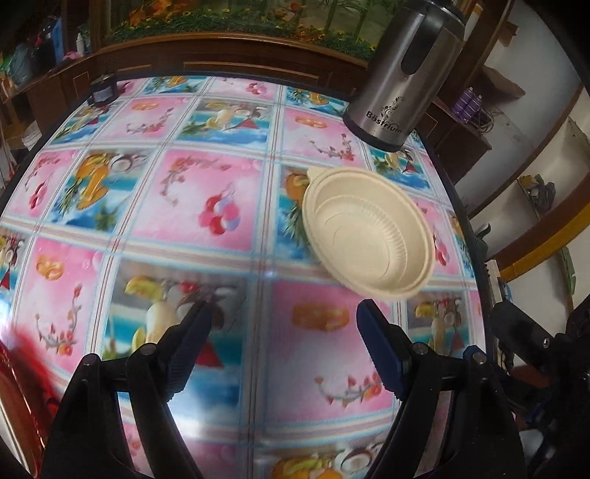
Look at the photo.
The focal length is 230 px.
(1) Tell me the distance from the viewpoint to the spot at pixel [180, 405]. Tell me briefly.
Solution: I'd estimate 13.0 centimetres.
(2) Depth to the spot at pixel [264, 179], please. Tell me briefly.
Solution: Roughly 25.2 centimetres from the viewpoint.
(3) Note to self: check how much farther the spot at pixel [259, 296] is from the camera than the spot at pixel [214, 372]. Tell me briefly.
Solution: Roughly 3.8 centimetres.
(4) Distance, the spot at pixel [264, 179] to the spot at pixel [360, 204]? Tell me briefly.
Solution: Looks like 11.4 centimetres.
